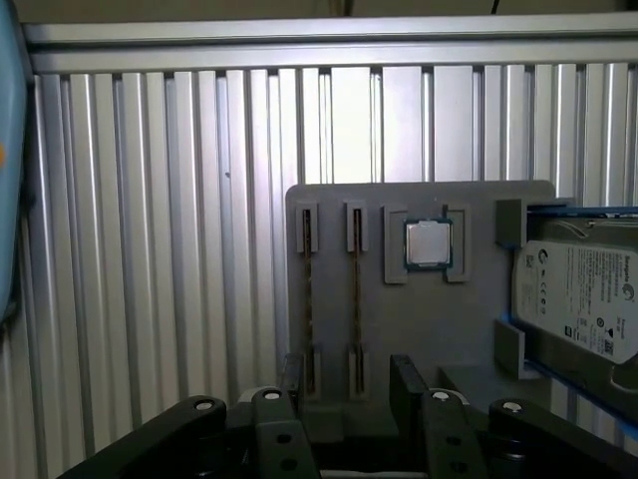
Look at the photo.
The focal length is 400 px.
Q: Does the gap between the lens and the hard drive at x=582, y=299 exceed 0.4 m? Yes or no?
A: no
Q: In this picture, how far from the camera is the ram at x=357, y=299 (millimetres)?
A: approximately 299 mm
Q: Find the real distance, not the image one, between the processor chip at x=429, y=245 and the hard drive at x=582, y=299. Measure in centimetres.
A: approximately 10.1 cm
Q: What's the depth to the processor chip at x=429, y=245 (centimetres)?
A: approximately 28.9 cm
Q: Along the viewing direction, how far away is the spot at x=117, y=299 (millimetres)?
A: approximately 310 mm
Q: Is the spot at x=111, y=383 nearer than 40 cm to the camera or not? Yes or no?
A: yes
